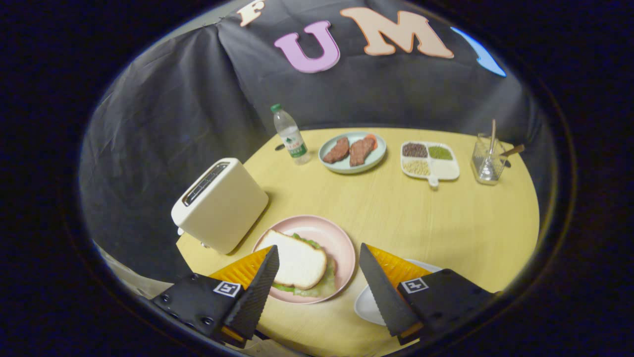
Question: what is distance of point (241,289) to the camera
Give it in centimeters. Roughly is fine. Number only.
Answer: 6

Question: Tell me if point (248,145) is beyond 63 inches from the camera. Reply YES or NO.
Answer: NO

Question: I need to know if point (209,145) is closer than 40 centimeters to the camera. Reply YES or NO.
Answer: NO

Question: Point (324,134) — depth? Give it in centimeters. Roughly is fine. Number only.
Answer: 66

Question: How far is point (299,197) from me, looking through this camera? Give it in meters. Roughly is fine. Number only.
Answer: 0.41

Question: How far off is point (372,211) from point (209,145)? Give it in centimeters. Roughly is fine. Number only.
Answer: 83

